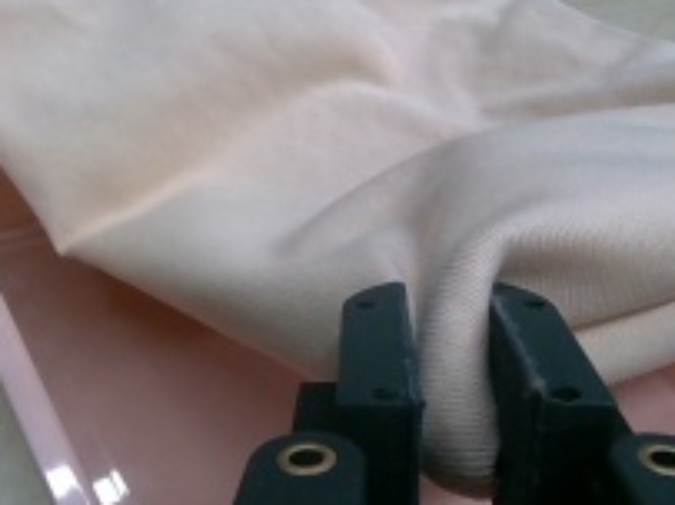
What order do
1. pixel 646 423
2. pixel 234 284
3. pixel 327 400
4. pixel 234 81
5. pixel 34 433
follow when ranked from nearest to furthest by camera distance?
pixel 327 400 < pixel 34 433 < pixel 234 284 < pixel 234 81 < pixel 646 423

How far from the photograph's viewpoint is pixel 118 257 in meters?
0.167

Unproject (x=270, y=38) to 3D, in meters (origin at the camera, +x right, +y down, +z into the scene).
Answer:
(-0.020, -0.064, 0.223)

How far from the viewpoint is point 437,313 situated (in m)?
0.103

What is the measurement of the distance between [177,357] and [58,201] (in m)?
0.075

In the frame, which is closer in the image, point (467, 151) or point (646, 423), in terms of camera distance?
point (467, 151)

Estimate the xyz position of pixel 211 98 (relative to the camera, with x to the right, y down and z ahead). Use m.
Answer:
(-0.034, -0.042, 0.202)

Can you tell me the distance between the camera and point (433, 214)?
0.130m

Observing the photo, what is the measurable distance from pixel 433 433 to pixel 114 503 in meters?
0.128

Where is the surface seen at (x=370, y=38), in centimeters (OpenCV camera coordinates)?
(1.1, -6.9, 23.7)

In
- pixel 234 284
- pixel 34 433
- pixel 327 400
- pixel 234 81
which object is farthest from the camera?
pixel 234 81

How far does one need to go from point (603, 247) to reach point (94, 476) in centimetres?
14.8

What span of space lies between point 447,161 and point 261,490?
0.323 feet

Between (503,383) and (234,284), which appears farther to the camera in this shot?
(234,284)

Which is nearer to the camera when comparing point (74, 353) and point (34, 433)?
point (34, 433)

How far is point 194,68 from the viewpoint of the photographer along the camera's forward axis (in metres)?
0.206

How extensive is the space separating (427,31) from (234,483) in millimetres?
159

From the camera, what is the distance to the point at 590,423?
7.2 cm

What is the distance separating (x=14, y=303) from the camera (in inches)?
9.07

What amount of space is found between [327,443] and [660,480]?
0.106 ft

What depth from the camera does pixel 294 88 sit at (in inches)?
8.58

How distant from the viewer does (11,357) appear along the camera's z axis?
12.6 cm

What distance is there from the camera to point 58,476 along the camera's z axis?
0.304 feet
